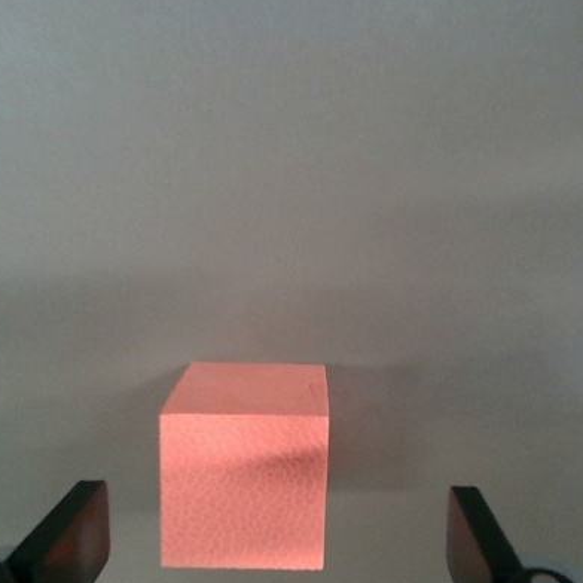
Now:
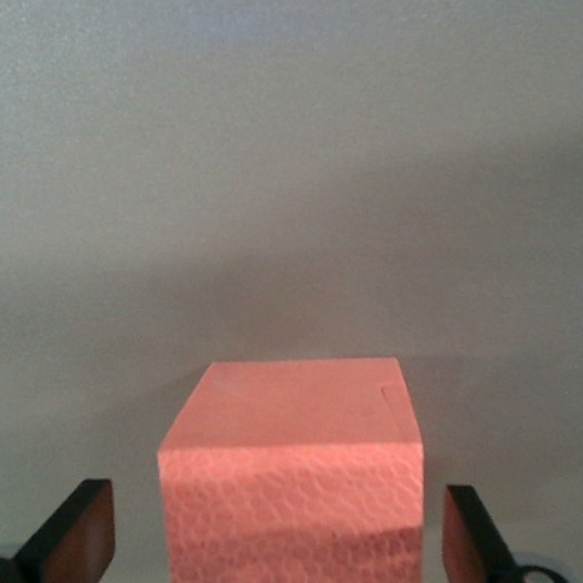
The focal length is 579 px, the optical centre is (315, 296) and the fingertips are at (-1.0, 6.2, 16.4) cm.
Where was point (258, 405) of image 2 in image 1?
[221, 392]
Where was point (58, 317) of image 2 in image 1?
[52, 323]
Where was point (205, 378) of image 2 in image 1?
[188, 372]
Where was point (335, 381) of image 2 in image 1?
[278, 378]
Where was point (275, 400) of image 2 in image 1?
[234, 389]
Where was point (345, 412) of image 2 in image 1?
[283, 397]
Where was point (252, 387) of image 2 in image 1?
[217, 380]
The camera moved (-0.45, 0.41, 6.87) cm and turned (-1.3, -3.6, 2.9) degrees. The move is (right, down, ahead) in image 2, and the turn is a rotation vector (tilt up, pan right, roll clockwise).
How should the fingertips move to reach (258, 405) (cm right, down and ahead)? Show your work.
In image 1: (221, 392)
Lens distortion: small
Without the rotation = (221, 392) rotated by (1.3, 3.6, -2.9) degrees = (263, 382)
Shift in y = 382 - 405 = -23 px
Pixels from centre = 382 - 296 = 86 px
Depth = (focal length × move down - pixels from centre × move ahead) / shift = (579 × 0.41 - 86 × 6.87) / (-23) = (237.39 - 590.82) / (-23) = -353.43 / (-23) = 15.4 cm
Right of the camera = (x - centre x) × depth / focal length = (258 - 315) × 15.4 / 579 = -1.5 cm
Down from the camera = (y - centre y) × depth / focal length = (405 - 296) × 15.4 / 579 = 2.9 cm
From the fingertips = (right, down, depth) - fingertips = (-1.5, 2.9, 15.4) - (-1.0, 6.2, 16.4) = (-0.5, -3.3, -1.0) cm
Between the fingers? no
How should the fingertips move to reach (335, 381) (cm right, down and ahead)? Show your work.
In image 1: (278, 378)
Lens distortion: small
Without the rotation = (278, 378) rotated by (1.3, 3.6, -2.9) degrees = (318, 365)
Shift in x = 318 - 335 = -17 px
Pixels from centre = 318 - 315 = 3 px
Depth = (focal length × move right - pixels from centre × move ahead) / shift = (579 × (-0.45) - 3 × 6.87) / (-17) = (-260.55 - 20.61) / (-17) = -281.16 / (-17) = 16.5 cm
Right of the camera = (x - centre x) × depth / focal length = (335 - 315) × 16.5 / 579 = 0.6 cm
Down from the camera = (y - centre y) × depth / focal length = (381 - 296) × 16.5 / 579 = 2.4 cm
From the fingertips = (right, down, depth) - fingertips = (0.6, 2.4, 16.5) - (-1.0, 6.2, 16.4) = (1.6, -3.8, 0.1) cm
Between the fingers? no
